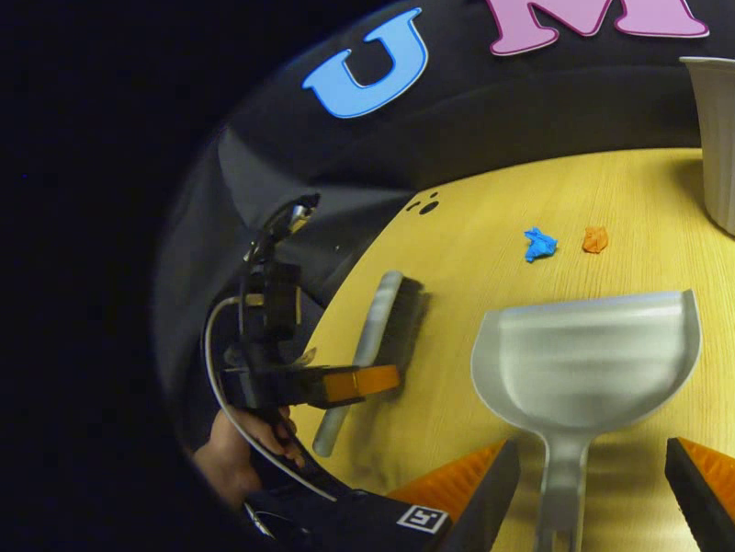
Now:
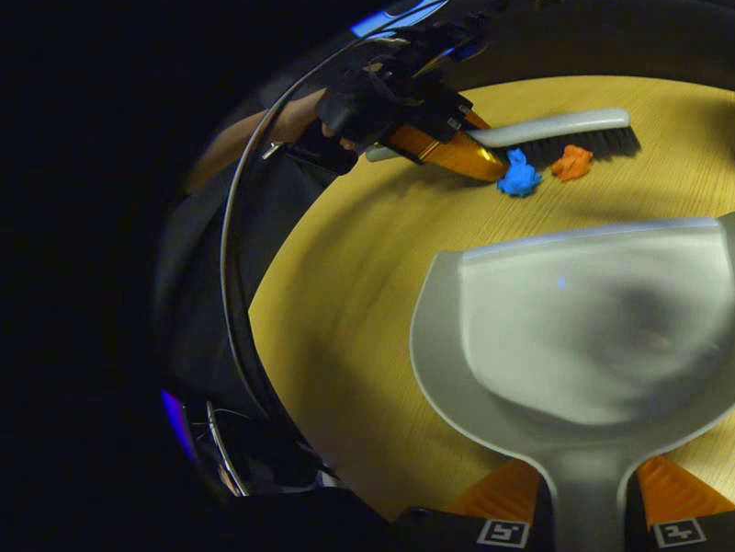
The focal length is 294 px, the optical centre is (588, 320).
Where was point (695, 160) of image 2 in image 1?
[678, 222]
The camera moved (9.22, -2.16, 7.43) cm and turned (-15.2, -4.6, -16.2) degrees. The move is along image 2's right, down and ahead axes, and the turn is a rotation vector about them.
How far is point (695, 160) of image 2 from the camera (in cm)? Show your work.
In image 1: (678, 222)
Lens distortion: too large to triangulate
Depth: about 21.6 cm
